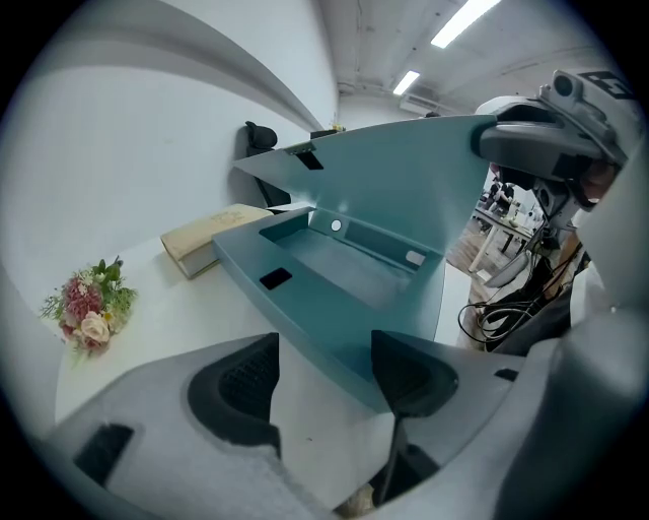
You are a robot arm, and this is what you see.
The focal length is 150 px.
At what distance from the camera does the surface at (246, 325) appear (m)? roughly 0.167 m
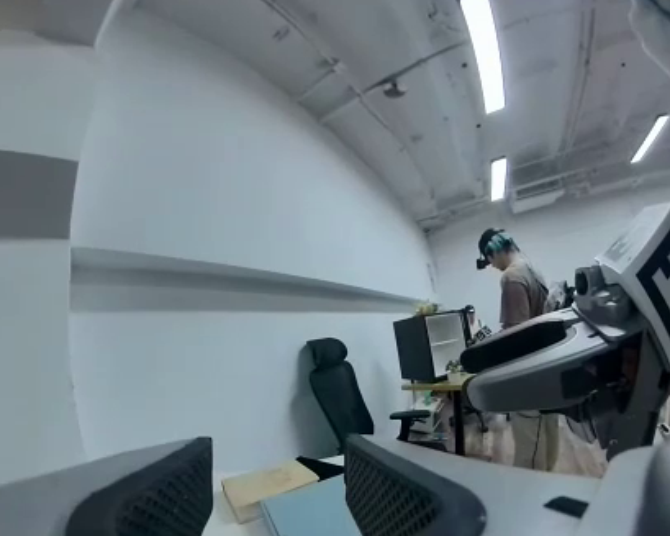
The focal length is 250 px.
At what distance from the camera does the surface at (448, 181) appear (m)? roughly 4.052 m
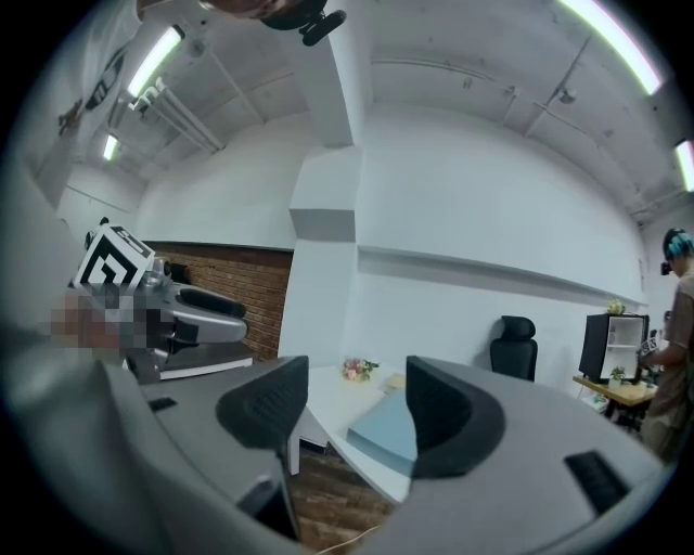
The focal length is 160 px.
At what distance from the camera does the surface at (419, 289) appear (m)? roughly 1.045 m
